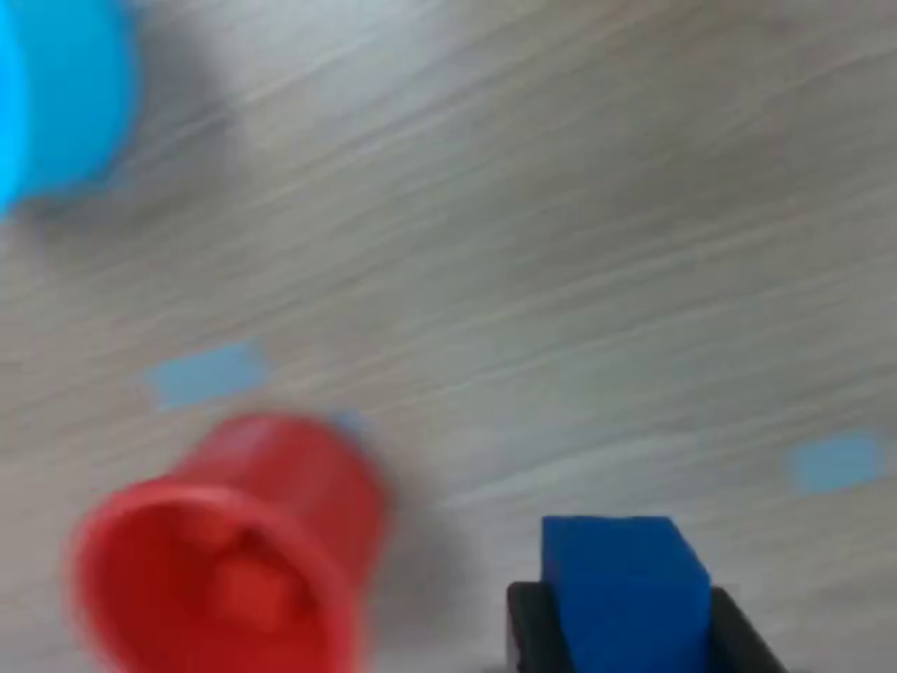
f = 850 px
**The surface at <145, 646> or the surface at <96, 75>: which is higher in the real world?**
surface at <145, 646>

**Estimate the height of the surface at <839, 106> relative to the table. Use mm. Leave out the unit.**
0

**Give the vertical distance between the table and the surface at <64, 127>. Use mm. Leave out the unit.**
49

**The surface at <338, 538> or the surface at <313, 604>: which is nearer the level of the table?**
surface at <313, 604>

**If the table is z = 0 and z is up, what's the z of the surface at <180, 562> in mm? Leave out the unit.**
29

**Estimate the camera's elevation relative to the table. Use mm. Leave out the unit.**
271

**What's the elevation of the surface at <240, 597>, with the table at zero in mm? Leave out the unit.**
26

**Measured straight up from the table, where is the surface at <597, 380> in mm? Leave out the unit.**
0

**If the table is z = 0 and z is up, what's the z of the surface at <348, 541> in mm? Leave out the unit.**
51

